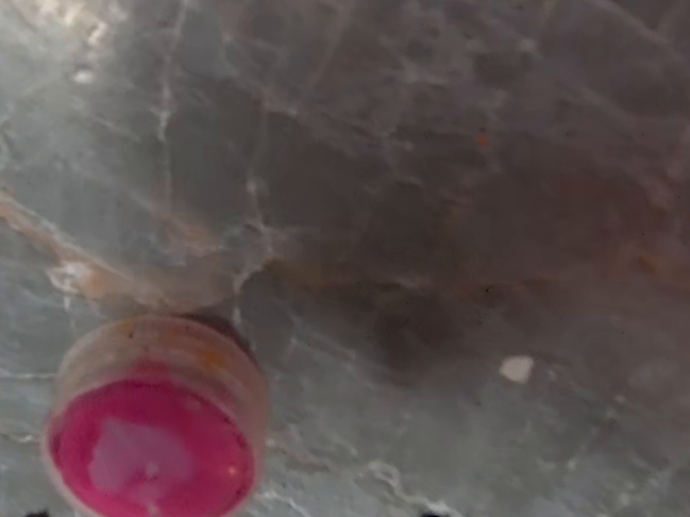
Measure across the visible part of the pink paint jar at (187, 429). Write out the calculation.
Physical size ≈ 3.1 cm
Edge pixels: (54, 403), (263, 445)
Size in pixels = √((263 - 54)² + (445 - 403)²) = 213 px
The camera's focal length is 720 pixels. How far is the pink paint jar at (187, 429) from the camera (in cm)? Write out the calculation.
Depth = focal length · physical size / size in pixels = 720 · 3.1 / 213 = 10.5 cm
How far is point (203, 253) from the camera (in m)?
0.103
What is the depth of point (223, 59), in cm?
9.0
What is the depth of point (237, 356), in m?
0.109
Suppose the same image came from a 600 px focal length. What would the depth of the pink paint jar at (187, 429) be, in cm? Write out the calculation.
Depth = focal length · physical size / size in pixels = 600 · 3.1 / 213 = 8.7 cm
